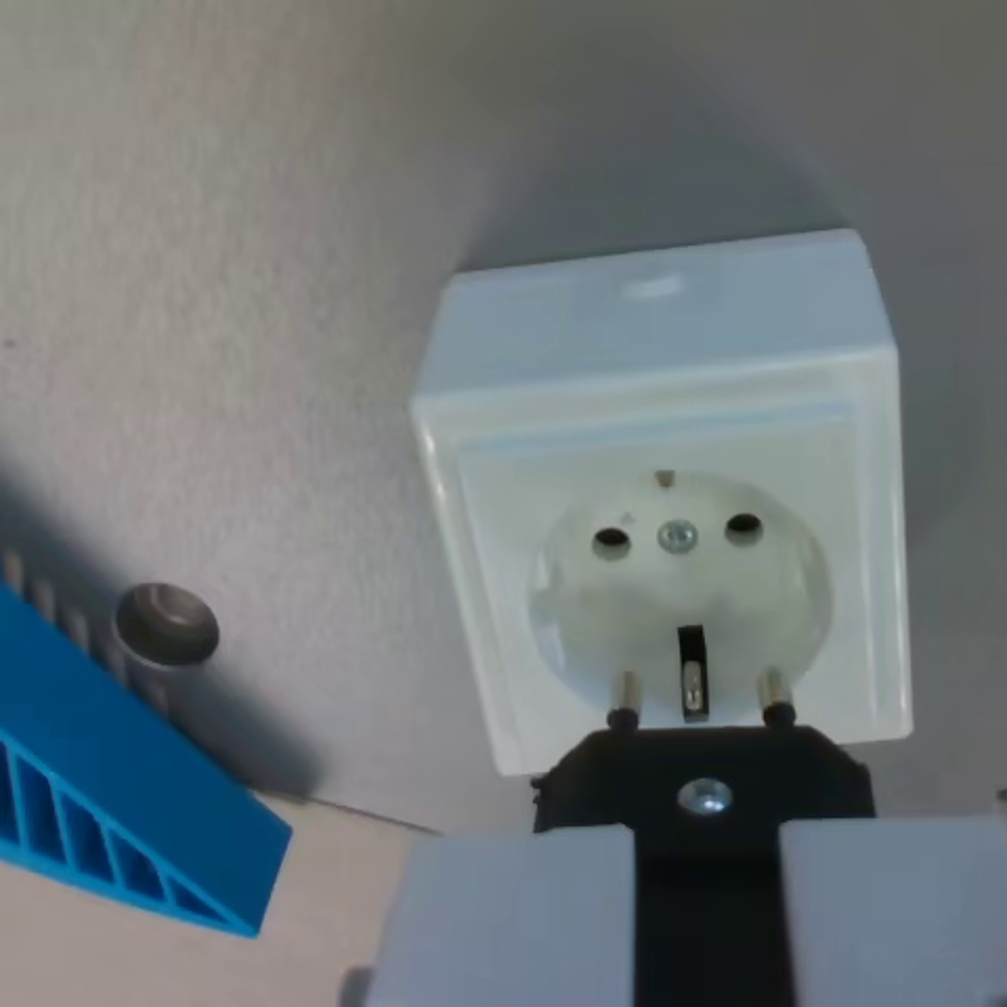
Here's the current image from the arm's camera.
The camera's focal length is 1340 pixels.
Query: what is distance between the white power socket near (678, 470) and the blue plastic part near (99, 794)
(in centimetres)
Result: Somewhere around 11.7cm.
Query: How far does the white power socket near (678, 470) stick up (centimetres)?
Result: Its top is 4.7cm up.
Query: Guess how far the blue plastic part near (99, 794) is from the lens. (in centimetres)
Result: That's 21.7cm.
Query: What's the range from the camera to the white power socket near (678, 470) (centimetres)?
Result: Its depth is about 16.7cm.
